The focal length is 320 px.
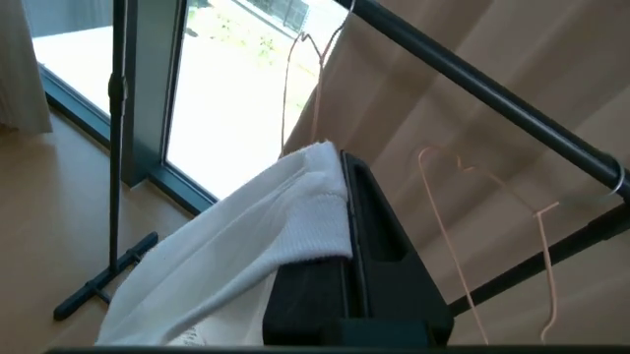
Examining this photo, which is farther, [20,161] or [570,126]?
[20,161]

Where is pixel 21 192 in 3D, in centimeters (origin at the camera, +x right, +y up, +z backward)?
(-110.0, -5.6, -118.3)

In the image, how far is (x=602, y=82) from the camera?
1.390ft

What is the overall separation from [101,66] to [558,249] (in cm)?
158.4

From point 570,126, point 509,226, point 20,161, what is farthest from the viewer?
point 20,161

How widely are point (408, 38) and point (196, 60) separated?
0.890 meters

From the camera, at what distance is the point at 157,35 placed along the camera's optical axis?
101.5cm

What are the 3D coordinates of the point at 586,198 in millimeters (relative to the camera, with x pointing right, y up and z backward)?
(432, -33, -503)

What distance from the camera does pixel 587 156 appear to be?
35.1cm

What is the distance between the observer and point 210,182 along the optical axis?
140.4 cm

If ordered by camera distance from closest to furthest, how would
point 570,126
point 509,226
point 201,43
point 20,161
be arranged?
point 570,126 < point 509,226 < point 201,43 < point 20,161

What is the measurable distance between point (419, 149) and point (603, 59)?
27.5 cm

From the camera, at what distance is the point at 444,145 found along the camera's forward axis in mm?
563

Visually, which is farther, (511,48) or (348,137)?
(348,137)

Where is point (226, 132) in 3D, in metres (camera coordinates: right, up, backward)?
(-0.324, 0.168, -1.194)

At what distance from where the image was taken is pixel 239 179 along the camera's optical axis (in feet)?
4.286

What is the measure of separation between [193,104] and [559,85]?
3.613ft

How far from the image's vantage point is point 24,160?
1261 mm

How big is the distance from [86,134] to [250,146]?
861mm

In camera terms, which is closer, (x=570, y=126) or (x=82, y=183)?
(x=570, y=126)

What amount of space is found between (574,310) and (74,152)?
1.754 metres

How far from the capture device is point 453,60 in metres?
0.376

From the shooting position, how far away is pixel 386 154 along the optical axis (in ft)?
2.037
